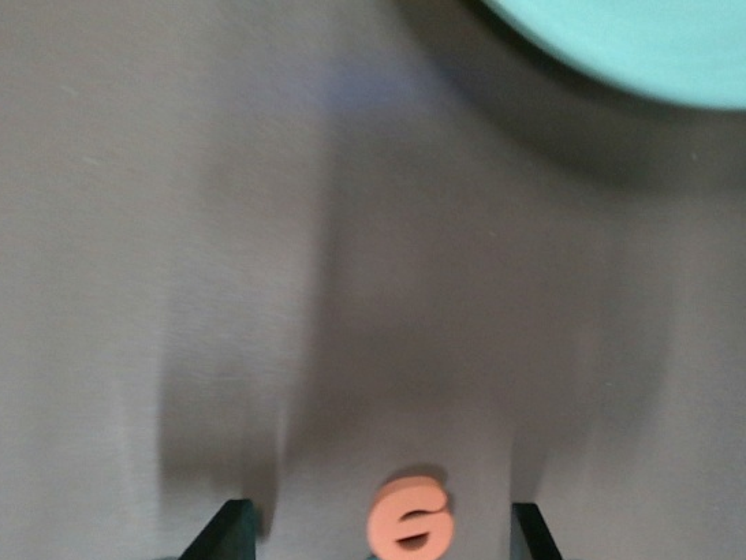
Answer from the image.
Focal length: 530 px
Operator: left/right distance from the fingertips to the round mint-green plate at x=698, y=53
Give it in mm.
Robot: Right 87 millimetres.
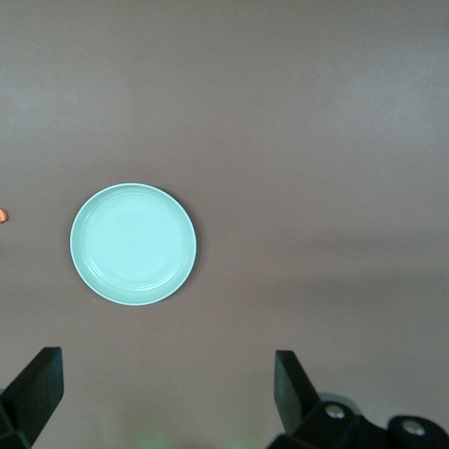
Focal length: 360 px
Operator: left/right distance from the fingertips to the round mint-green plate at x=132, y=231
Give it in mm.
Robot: Left 88 millimetres.
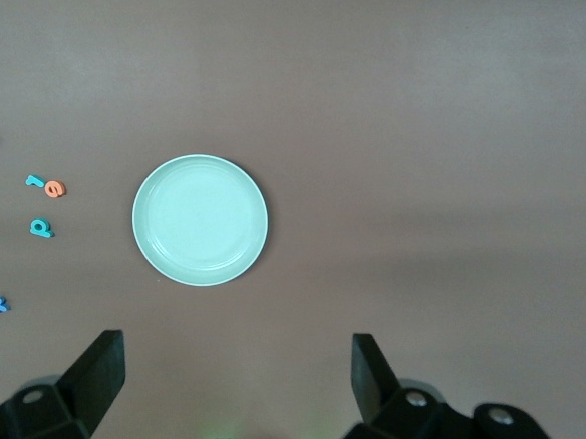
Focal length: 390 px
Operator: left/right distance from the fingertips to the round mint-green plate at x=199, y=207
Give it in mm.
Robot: Left 88 millimetres.
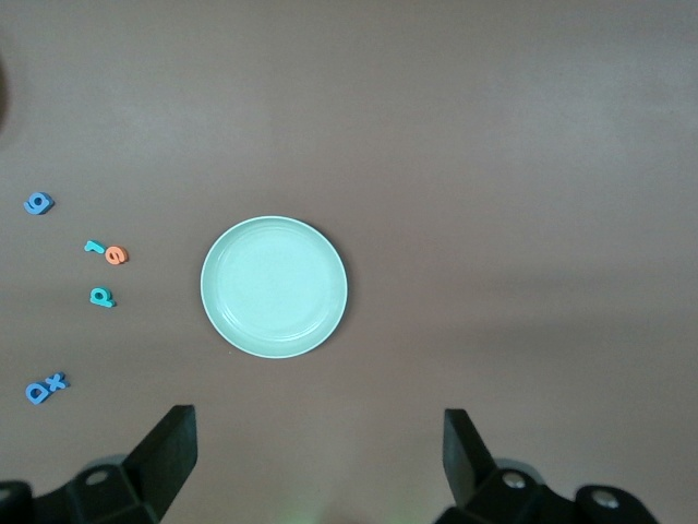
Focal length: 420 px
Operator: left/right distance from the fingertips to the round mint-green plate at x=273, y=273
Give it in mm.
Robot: Left 94 millimetres.
